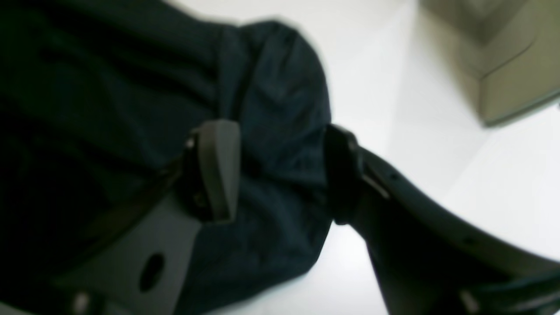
Operator: Compute the depth of point column 42, row 116 in camera coordinates. Give it in cm. Answer in a sentence.
Robot: The camera sees point column 42, row 116 at a depth of 19.7 centimetres.
Operator: If you measured straight from the box seen at column 512, row 65 to point column 272, row 166 with a ruler, what would you get, in cm? Answer in a sentence.
Robot: The 3D distance between the box seen at column 512, row 65 and point column 272, row 166 comes to 43.4 centimetres.
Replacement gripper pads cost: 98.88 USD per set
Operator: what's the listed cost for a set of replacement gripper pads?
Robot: A set is listed at 98.88 USD.
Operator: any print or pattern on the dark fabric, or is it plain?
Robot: It looks plain, with no clear print or pattern.
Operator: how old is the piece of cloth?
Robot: Can't tell from the photo
Operator: depth check: the box seen at column 512, row 65 vs point column 186, row 57, which is farther
Answer in a sentence.
Robot: Of the two, the box seen at column 512, row 65 and point column 186, row 57, the farther is the box seen at column 512, row 65.
Operator: Does point column 558, row 212 appear deeper in the image than point column 365, row 140? (Y/N)
Robot: Y
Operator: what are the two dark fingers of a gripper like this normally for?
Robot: Gripping and holding objects
